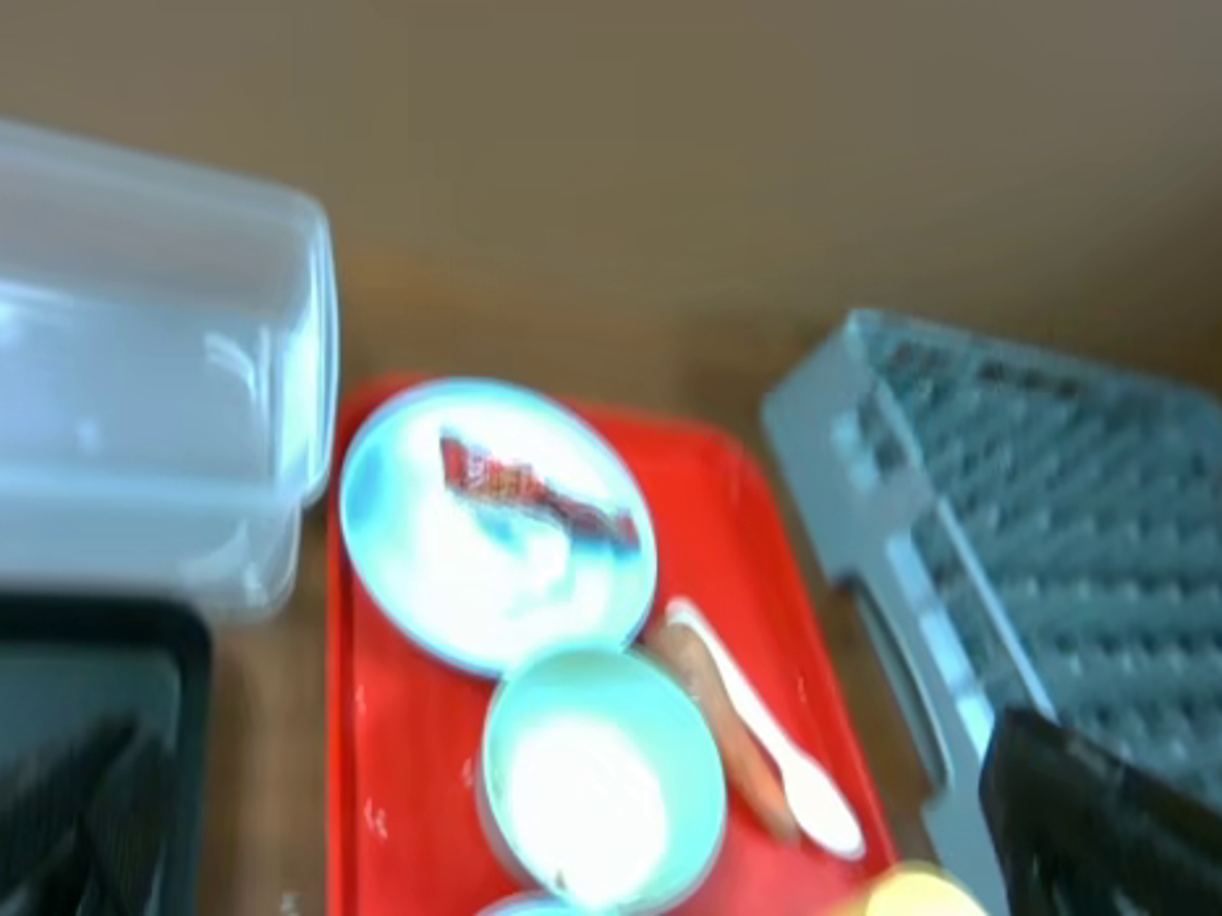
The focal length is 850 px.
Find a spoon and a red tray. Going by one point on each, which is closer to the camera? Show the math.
Spoon: pixel (817, 802), depth ~ 45.3 cm
Red tray: pixel (409, 862), depth ~ 36.2 cm
Compare the depths: 36.2 < 45.3
Answer: red tray
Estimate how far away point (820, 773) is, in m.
0.47
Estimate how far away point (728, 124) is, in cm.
55.5
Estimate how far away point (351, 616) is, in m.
0.41
